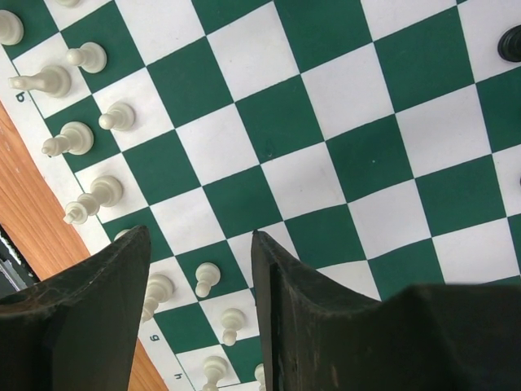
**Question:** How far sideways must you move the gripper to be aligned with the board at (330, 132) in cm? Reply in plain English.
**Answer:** Around 6.8 centimetres right.

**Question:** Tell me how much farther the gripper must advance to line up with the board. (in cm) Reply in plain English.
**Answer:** Around 6.2 centimetres forward.

